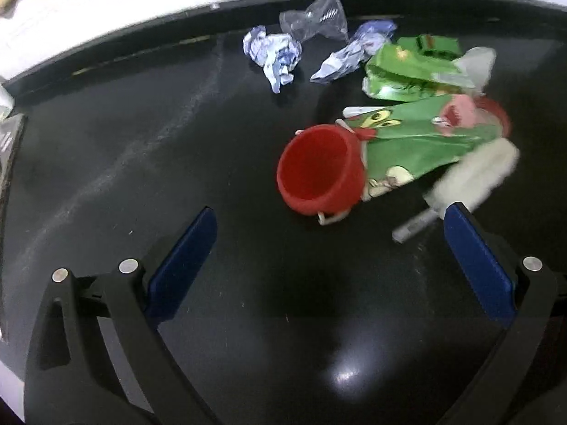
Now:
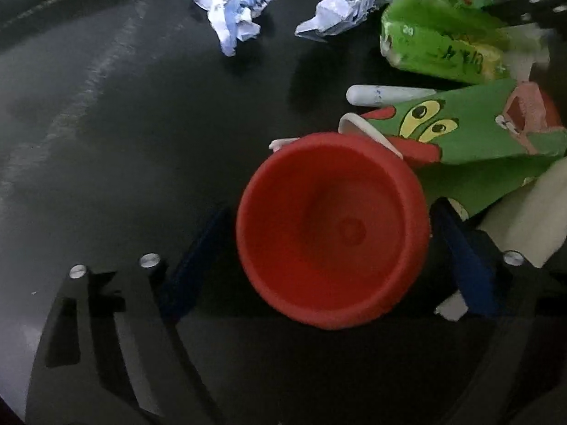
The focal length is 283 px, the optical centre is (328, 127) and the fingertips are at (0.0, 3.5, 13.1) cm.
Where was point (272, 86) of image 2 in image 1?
[303, 112]
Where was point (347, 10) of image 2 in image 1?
[340, 64]
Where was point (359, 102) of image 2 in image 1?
[349, 115]
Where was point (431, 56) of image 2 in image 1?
[396, 89]
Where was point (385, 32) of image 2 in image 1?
[367, 76]
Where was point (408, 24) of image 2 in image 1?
[381, 69]
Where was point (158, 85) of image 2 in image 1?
[233, 110]
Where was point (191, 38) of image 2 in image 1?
[253, 83]
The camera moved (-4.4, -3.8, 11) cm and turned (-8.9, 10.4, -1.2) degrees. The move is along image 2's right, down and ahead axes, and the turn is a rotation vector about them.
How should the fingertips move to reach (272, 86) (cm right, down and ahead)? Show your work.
Match in image 1: (303, 112)
Lens distortion: too large to triangulate
Depth: about 15.7 cm
Right of the camera = (x - centre x) * depth / focal length = (272 - 328) * 15.7 / 283 = -3.1 cm
Down from the camera = (y - centre y) * depth / focal length = (86 - 127) * 15.7 / 283 = -2.3 cm
From the fingertips = (right, down, depth) - fingertips = (-3.1, -2.3, 15.7) - (0.0, 3.5, 13.1) = (-3.1, -5.8, 2.6) cm
Is that point where the fingertips would close? no
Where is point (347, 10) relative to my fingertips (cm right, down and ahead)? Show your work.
Match in image 1: (340, 64)
Lens distortion: small
With the camera's turn undone = (340, 64) rotated by (8.9, -10.4, 1.2) degrees = (289, 15)
Parallax in x = 289 - 347 = -58 px
Pixels from centre = 289 - 328 = -39 px
Depth = (focal length * move right - pixels from centre * move ahead) / parallax = (283 * (-4.4) - (-39) * 11) / (-58) = (-1245.2 - (-429)) / (-58) = -816.2 / (-58) = 14.1 cm
Right of the camera: about 1.1 cm
Down from the camera: about -6.3 cm
From the fingertips = (right, down, depth) - fingertips = (1.1, -6.3, 14.1) - (0.0, 3.5, 13.1) = (1.1, -9.8, 1.0) cm
Is that point where the fingertips would close? no
